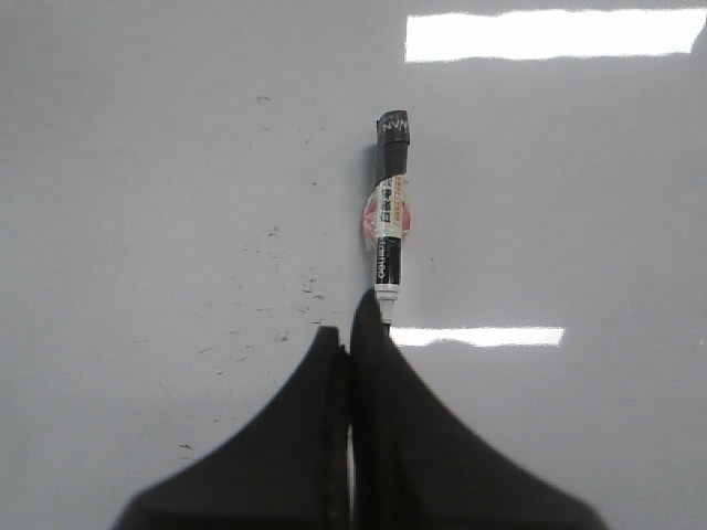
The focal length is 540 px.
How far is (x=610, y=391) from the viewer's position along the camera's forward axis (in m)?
0.322

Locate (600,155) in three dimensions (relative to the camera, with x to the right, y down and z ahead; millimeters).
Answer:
(161, -56, 357)

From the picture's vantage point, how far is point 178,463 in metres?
0.309

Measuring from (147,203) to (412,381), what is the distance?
0.944ft

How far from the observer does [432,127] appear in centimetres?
35.9

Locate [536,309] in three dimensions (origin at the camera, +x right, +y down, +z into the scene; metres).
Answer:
(0.111, 0.042, 0.332)

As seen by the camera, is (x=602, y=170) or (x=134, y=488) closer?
(x=134, y=488)

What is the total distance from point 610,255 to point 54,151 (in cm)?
35.8

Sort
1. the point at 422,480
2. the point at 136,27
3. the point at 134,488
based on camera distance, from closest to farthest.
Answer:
the point at 422,480, the point at 134,488, the point at 136,27

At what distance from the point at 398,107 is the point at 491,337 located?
0.160 meters

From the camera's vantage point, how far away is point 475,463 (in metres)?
0.068

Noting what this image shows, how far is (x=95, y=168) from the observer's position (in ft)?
1.139

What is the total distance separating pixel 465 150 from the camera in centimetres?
35.5

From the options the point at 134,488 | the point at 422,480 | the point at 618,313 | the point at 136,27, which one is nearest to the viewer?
the point at 422,480

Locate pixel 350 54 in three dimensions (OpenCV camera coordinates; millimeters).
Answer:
(-2, -127, 370)

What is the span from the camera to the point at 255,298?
0.330 metres

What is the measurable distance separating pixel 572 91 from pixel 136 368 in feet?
1.080

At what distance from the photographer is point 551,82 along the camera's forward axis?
368 millimetres

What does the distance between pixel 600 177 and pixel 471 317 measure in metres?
0.127

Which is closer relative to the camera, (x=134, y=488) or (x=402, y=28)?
(x=134, y=488)

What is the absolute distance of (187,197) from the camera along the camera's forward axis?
34.4 centimetres

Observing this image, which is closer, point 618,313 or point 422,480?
point 422,480

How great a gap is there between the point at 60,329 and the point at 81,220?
6.7 centimetres
